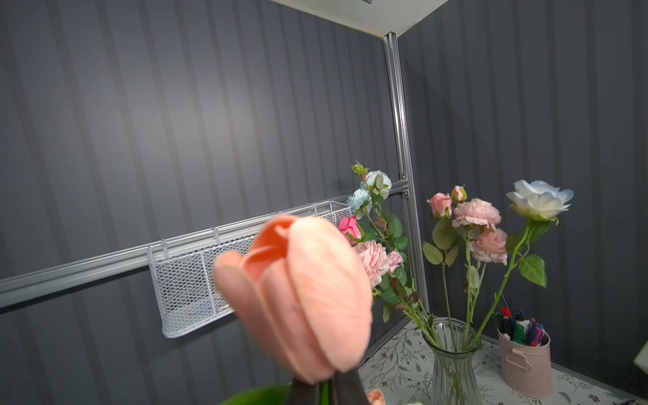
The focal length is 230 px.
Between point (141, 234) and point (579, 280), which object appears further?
point (579, 280)

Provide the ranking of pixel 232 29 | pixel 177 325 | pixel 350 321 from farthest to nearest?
pixel 232 29
pixel 177 325
pixel 350 321

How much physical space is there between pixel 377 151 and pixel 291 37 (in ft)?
1.283

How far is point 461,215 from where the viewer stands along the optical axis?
42.5 centimetres

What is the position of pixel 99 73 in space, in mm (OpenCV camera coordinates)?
(-367, -196, 370)

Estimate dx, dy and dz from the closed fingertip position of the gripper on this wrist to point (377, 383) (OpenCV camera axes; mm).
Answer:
(140, 394, 497)

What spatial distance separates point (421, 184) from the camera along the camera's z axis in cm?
80.8

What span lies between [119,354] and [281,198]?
38.6cm

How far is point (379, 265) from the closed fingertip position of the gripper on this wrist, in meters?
0.288

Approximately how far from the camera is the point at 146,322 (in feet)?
1.322

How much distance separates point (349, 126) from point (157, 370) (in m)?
0.682

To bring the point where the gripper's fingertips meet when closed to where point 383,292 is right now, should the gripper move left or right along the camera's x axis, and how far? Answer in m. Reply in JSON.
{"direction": "right", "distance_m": 0.101}

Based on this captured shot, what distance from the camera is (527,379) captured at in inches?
19.45

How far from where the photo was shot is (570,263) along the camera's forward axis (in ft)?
1.783

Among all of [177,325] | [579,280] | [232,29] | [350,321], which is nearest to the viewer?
[350,321]

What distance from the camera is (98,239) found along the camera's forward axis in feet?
1.195

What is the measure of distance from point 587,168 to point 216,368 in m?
0.887

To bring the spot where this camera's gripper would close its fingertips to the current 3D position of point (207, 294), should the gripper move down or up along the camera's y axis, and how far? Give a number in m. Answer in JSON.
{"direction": "down", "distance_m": 0.093}

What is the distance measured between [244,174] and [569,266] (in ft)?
2.611

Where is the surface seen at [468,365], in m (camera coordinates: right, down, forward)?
(0.045, 0.048, 0.071)

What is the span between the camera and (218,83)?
1.542 ft

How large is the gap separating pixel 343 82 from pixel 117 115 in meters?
0.533

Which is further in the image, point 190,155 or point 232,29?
point 232,29

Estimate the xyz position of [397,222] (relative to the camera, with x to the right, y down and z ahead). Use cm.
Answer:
(16.6, 4.4, 51.6)

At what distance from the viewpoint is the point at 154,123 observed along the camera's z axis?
16.17 inches

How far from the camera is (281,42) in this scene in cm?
55.3

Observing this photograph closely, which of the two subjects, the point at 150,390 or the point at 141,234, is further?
the point at 141,234
